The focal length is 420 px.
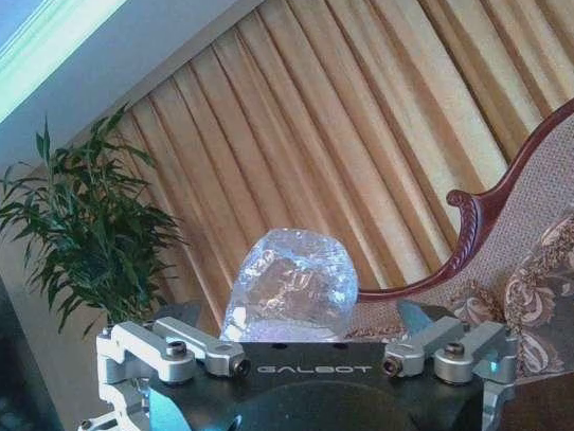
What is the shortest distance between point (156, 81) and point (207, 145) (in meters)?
0.512

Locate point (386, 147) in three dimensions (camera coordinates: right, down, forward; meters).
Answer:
(0.506, -0.348, 2.124)

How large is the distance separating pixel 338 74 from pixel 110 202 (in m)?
1.350

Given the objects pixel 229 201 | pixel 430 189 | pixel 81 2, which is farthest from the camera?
pixel 229 201

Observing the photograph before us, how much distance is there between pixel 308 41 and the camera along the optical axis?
2.227 m

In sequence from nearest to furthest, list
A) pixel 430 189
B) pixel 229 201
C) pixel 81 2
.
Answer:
pixel 81 2, pixel 430 189, pixel 229 201

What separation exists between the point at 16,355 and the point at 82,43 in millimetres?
1556

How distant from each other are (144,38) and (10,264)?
1.577 metres

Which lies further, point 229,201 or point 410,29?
point 229,201

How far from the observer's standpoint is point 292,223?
234.9 cm

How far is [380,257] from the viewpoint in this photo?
2.206m

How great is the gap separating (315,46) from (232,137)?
0.698 metres

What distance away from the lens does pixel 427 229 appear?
2.093 m

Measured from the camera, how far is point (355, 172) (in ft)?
7.219

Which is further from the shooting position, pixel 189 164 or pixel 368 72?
pixel 189 164

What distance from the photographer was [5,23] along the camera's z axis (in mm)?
1797

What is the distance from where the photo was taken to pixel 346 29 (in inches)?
84.32

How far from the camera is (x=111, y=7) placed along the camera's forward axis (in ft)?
5.585

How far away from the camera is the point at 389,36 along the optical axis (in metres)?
2.063

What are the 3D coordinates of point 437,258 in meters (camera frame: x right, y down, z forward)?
(0.758, 0.218, 2.092)

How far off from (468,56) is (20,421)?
9.109ft

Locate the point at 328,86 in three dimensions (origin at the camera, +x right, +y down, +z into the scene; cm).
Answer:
(22.3, -69.1, 220.6)

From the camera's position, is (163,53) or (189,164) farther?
(189,164)
